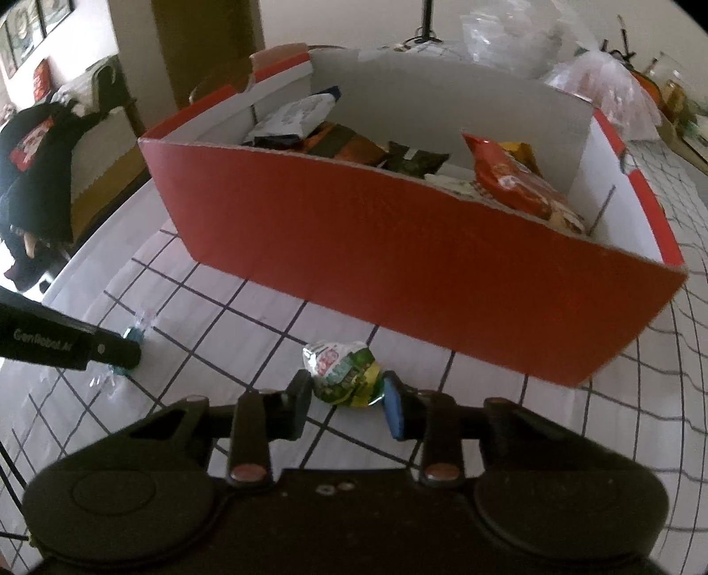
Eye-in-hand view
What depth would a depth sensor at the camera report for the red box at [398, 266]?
13.8 cm.
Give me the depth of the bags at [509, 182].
15.5 cm.
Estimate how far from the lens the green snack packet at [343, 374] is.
14.1 cm.
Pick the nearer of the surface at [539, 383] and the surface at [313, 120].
The surface at [539, 383].
